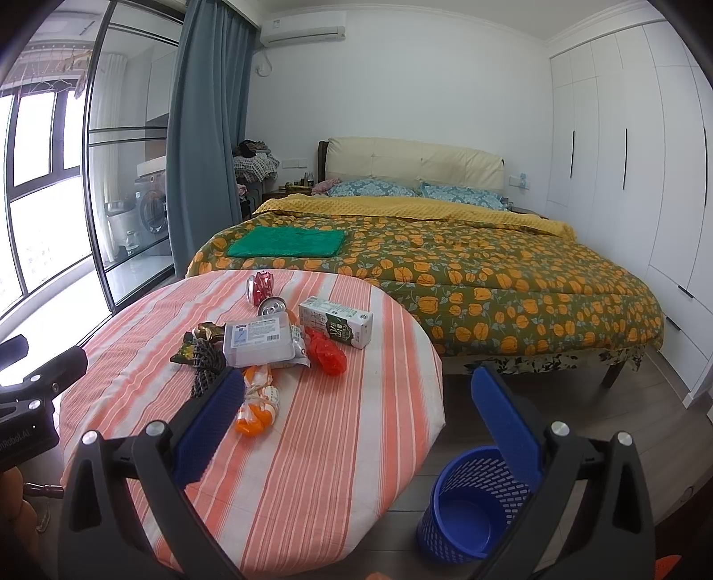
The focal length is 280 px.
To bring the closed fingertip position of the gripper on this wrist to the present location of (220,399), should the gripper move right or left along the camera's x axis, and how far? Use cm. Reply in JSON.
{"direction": "left", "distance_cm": 4.9}

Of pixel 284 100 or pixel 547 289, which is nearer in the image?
pixel 547 289

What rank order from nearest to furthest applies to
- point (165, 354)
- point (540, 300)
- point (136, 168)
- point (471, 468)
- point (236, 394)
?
point (236, 394) < point (165, 354) < point (471, 468) < point (540, 300) < point (136, 168)

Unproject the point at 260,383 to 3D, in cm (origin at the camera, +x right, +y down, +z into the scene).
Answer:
(-11.4, 10.4, 30.1)

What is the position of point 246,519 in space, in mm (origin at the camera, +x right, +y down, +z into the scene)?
(-100, 203, 171)

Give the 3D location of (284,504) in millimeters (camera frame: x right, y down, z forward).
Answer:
(-66, 193, 193)

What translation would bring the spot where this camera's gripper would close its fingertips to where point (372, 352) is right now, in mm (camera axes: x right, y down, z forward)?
(24, 49, 281)

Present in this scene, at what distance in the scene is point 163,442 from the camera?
0.183ft

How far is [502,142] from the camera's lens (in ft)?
6.88

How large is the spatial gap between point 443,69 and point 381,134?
974 millimetres

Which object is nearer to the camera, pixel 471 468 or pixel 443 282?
pixel 471 468

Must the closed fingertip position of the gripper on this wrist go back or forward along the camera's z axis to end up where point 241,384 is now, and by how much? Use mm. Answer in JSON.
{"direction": "back", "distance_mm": 29}

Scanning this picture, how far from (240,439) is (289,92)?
9.535 feet

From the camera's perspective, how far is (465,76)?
72.74 inches

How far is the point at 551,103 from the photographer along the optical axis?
1.76m

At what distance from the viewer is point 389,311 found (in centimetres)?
52.4

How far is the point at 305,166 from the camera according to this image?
2451 mm

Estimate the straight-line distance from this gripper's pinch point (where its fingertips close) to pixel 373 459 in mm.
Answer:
178

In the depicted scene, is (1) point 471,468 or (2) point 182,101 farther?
(2) point 182,101

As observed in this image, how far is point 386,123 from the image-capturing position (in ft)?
7.16

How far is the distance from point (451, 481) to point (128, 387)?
0.64 metres

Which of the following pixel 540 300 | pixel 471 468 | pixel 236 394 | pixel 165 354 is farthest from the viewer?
pixel 540 300

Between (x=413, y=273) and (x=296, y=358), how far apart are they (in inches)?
17.04

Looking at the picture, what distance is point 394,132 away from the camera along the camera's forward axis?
2.22 metres

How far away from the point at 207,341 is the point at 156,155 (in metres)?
2.80

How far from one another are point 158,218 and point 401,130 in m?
2.43

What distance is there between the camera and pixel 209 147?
63.23 inches
